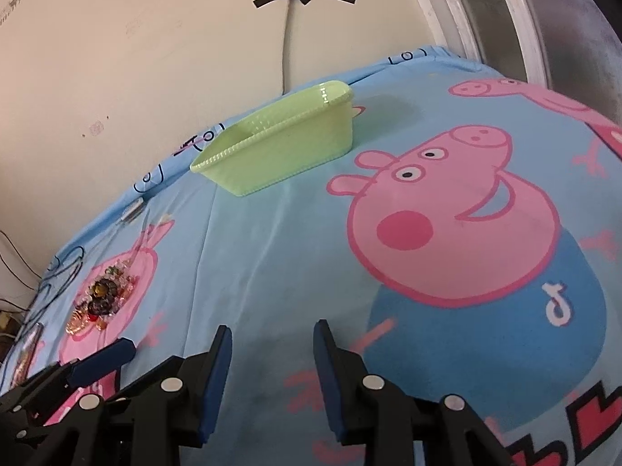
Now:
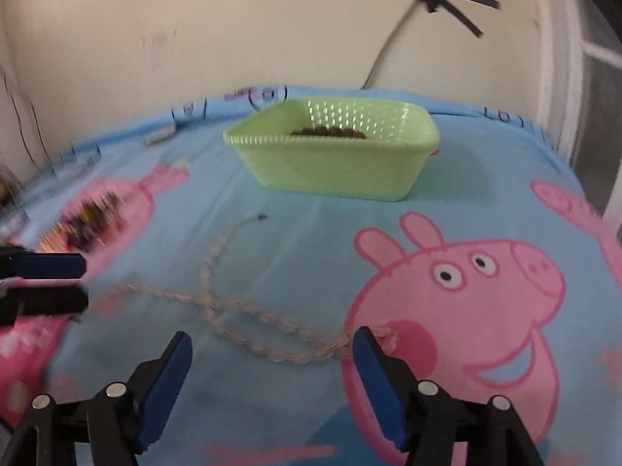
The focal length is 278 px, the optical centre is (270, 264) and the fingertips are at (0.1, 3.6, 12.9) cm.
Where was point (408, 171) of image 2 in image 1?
[342, 124]
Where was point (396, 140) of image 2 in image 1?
[320, 104]
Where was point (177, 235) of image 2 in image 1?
[188, 258]
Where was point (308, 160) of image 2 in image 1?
[263, 153]
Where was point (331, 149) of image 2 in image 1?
[277, 134]
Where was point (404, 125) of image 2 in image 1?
[325, 96]
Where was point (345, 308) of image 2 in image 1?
[343, 230]
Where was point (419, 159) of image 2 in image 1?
[346, 109]
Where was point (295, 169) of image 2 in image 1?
[257, 166]
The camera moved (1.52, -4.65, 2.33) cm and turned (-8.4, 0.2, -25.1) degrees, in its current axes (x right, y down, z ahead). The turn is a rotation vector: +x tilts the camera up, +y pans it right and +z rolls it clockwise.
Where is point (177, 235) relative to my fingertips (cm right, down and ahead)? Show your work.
Match in image 1: (188, 258)
Lens distortion: small
Without the rotation = (188, 258) rotated by (8.4, -0.2, 25.1) degrees = (205, 183)
Disparity in y = 183 − 235 = -52 px
Pixels from centre = 183 − 264 = -81 px
Depth = (focal length × move down − pixels from centre × move ahead) ÷ disparity = (278 × (-4.65) − (-81) × 2.33) ÷ (-52) = (-1292.7 − (-188.73)) ÷ (-52) = -1103.97 ÷ (-52) = 21.2 cm
Right of the camera ≈ -7.5 cm
Down from the camera ≈ -2.3 cm
Offset = (right, down, depth) − fingertips = (-7.5, -2.3, 21.2) − (0.1, 3.6, 12.9) = (-7.6, -5.9, 8.3) cm
Between the fingers? no
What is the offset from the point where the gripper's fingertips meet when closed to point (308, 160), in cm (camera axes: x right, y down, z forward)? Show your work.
Match in image 1: (263, 153)
Lens distortion: small
Without the rotation = (263, 153) rotated by (8.4, -0.2, 25.1) degrees = (322, 112)
Disparity in y = 112 − 160 = -48 px
Pixels from centre = 112 − 264 = -152 px
Depth = (focal length × move down − pixels from centre × move ahead) ÷ disparity = (278 × (-4.65) − (-152) × 2.33) ÷ (-48) = (-1292.7 − (-354.16)) ÷ (-48) = -938.54 ÷ (-48) = 19.6 cm
Right of the camera ≈ 2.8 cm
Down from the camera ≈ -7.7 cm
Offset = (right, down, depth) − fingertips = (2.8, -7.7, 19.6) − (0.1, 3.6, 12.9) = (2.7, -11.3, 6.7) cm
Between the fingers? no
